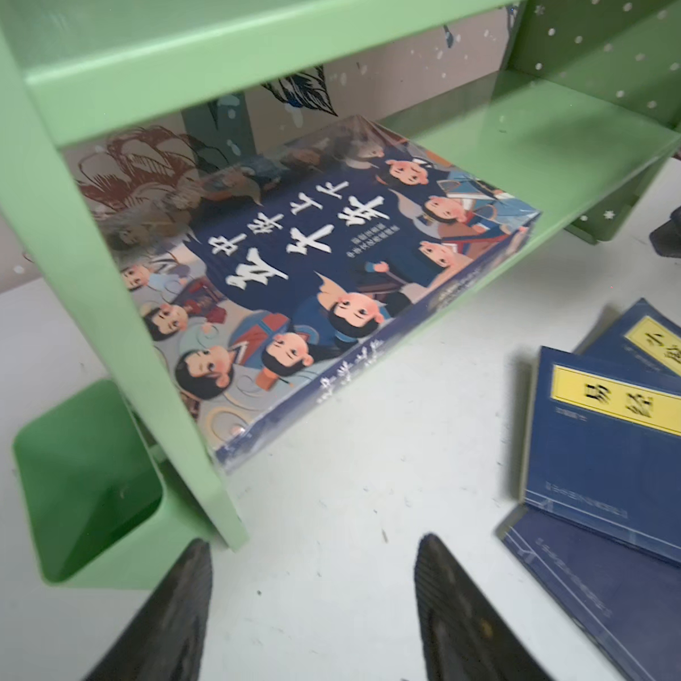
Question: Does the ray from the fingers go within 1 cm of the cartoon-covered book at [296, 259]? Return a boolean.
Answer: false

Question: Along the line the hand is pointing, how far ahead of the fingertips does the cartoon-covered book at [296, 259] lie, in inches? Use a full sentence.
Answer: For the fingertips to be even with the cartoon-covered book at [296, 259], the arm must advance 5.9 in.

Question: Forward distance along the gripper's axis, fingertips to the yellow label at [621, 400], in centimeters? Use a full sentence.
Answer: In the gripper's forward direction, the gap from the tips to the yellow label at [621, 400] measures 18.1 cm.

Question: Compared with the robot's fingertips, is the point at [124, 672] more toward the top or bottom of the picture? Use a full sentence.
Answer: The point at [124, 672] is closer to the bottom edge than the robot's fingertips.

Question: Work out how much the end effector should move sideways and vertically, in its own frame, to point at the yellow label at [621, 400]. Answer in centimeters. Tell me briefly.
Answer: It's 24.7 cm right and 9.2 cm down.

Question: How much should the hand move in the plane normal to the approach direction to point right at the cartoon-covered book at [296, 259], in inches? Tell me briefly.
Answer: Shift 0.2 in left and 1.0 in up.

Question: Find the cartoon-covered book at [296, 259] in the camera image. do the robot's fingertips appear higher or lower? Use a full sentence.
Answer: The robot's fingertips are lower in the camera image.

